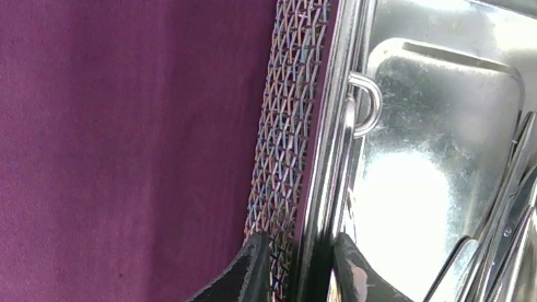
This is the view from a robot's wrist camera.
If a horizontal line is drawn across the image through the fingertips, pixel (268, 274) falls below it.
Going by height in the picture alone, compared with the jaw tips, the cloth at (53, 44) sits higher.
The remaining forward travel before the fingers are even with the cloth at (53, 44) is 0.048 m.
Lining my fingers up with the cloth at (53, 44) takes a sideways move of 0.078 m left.
